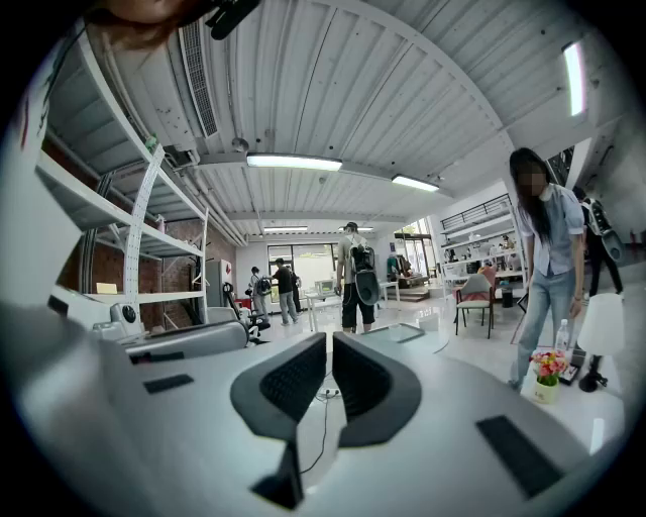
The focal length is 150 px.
From the camera's viewpoint, is the spot at (230, 238) closer in than the spot at (461, 275)?
no
Checking: how far is the spot at (359, 134) from my camera right now in feet?
5.7
Assess if the spot at (274, 295) is at a larger distance from the camera than the spot at (311, 212).
yes
Can you measure the spot at (461, 275) to the spot at (359, 134) in feet?
12.4
